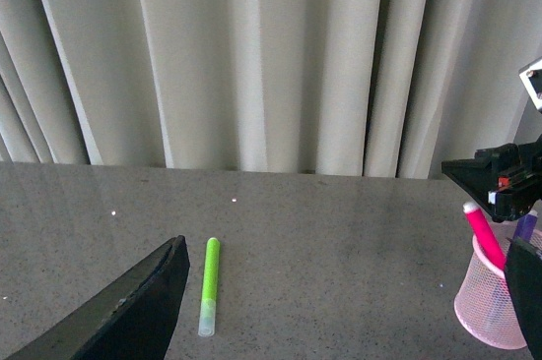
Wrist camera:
Is the gripper to the left of the lime-green marker in the image? No
The pink pen is how far from the camera? Measure in inches. No need to be exact. The photo places the pink pen at a depth of 14 in.
Please say if the pink pen is on the left or right of the tool. To center on the pink pen, the arm must translate right.
How far forward is the lime-green marker, measured from the fingertips along where the gripper points? Measure in inches. No need to be exact. The forward offset of the lime-green marker from the gripper's fingertips along the gripper's axis is 9 in.
To point directly at the lime-green marker, which way does the arm need to shift in the wrist camera view, upward or downward? For the fingers to point right at the lime-green marker, the wrist-cam view says move down.
